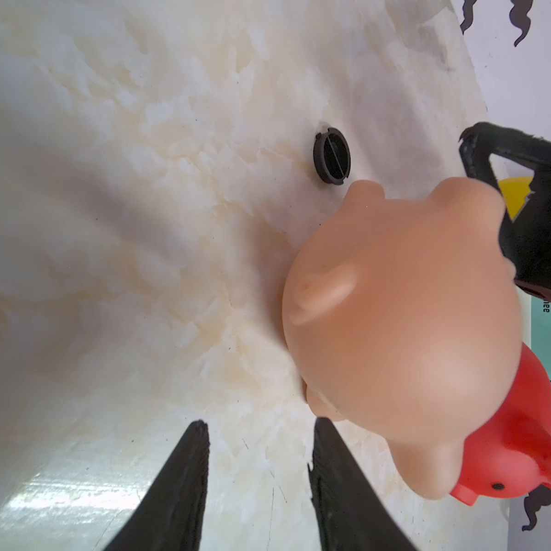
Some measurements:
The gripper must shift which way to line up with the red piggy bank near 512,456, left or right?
Right.
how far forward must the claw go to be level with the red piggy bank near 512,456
2.2 inches.
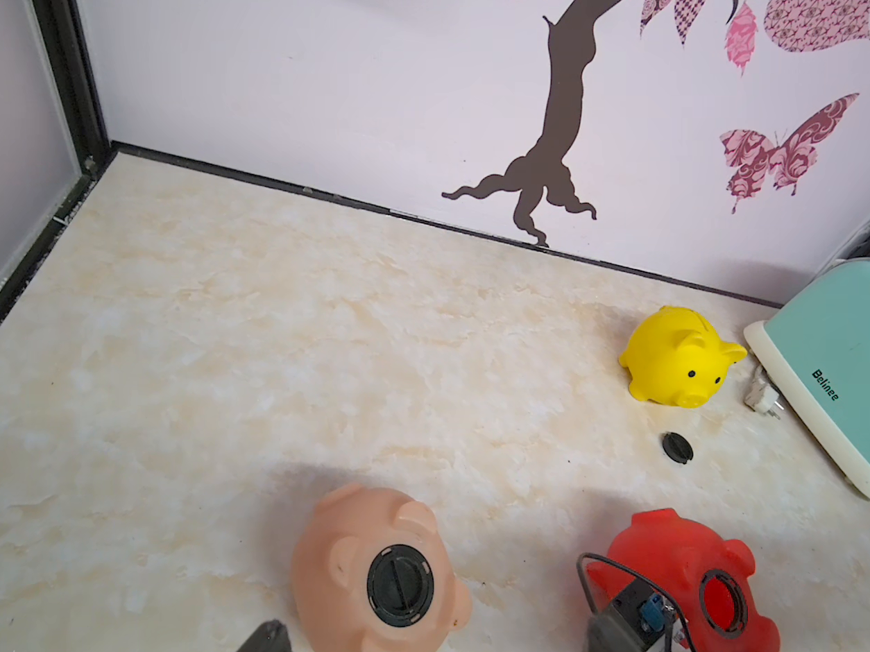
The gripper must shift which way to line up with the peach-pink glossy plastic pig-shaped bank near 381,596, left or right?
Left.
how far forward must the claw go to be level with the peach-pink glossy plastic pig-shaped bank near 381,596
5.2 inches.
